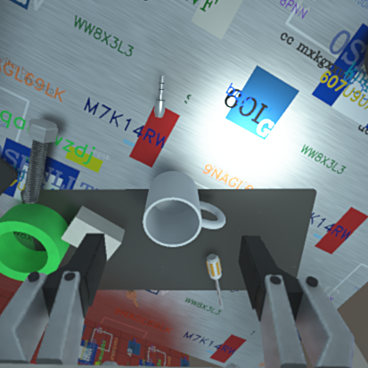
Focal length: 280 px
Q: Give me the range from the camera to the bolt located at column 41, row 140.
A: Roughly 13.1in from the viewpoint.
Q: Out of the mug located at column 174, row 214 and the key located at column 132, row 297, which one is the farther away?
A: Probably the key.
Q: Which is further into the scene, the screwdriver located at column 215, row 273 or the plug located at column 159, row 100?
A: The screwdriver is farther.
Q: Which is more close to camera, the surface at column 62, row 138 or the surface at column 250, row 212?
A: The surface at column 62, row 138 is nearer.
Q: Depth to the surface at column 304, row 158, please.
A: It's about 15.2in away.
